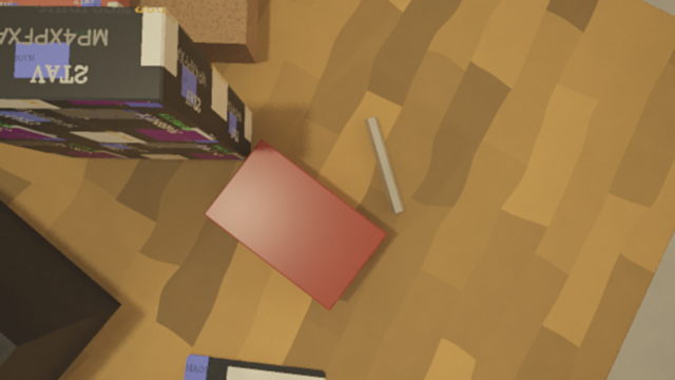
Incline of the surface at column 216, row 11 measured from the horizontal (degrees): 0 deg
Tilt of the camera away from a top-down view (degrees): 3 deg
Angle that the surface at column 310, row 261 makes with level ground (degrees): 0 deg
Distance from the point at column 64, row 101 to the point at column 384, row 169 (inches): 7.2 inches
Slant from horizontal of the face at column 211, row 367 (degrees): 0 deg
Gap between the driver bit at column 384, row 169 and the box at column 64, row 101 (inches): 2.8 inches
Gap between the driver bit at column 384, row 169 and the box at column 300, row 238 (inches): 0.5 inches
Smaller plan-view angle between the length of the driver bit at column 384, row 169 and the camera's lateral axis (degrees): 74 deg
